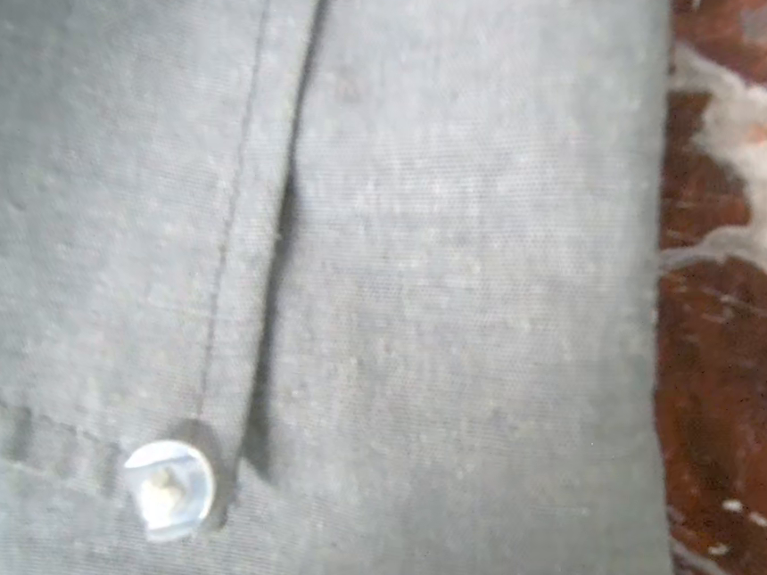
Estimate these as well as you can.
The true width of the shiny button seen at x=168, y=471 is 12 mm.
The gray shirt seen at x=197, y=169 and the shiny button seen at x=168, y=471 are 40 mm apart.
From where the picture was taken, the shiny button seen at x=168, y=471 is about 87 mm away.
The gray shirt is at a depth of 84 mm.
